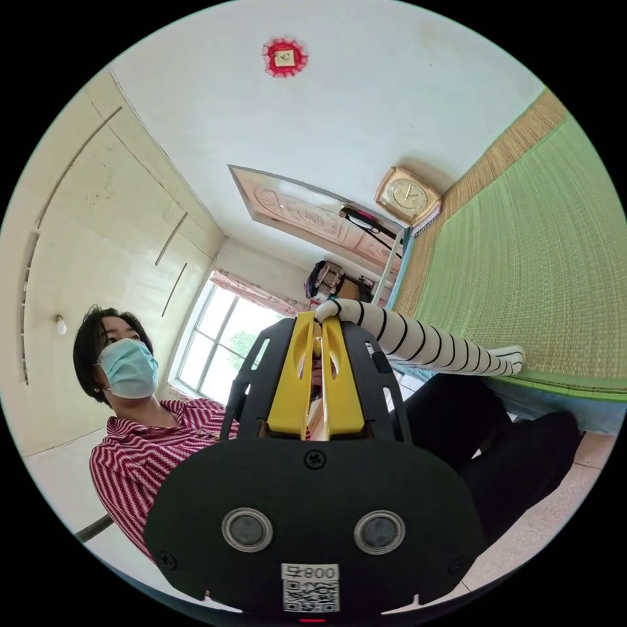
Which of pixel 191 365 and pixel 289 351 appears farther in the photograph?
pixel 191 365

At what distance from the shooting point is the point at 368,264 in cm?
189.3

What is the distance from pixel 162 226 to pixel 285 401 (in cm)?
242.2

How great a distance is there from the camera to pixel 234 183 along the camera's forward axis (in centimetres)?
129.1

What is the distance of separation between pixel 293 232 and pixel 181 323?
244.0cm

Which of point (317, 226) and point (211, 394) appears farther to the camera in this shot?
point (211, 394)

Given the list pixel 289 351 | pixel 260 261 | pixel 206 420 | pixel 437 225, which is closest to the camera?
pixel 289 351

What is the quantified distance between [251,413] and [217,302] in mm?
3326

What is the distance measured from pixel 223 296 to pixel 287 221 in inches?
72.28

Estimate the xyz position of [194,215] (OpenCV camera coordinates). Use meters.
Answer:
(-1.576, -1.308, 1.834)

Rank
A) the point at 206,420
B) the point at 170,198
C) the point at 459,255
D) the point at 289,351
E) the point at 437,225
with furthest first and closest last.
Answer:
the point at 170,198 → the point at 437,225 → the point at 459,255 → the point at 206,420 → the point at 289,351

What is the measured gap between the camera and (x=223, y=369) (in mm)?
2890

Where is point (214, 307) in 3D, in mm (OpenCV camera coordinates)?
(-1793, -173, 2905)

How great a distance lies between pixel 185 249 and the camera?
1992 millimetres

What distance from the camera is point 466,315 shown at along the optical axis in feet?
1.21

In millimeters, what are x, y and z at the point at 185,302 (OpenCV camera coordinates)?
(-2142, -258, 2536)

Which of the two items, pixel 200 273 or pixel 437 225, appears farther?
pixel 200 273

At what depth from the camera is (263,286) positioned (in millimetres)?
2699

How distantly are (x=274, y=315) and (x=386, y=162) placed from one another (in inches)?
97.76

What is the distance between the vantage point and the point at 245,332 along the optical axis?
2870mm

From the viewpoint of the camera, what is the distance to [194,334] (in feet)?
9.53

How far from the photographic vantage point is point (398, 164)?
65.4 centimetres

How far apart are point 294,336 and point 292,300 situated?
261.9cm
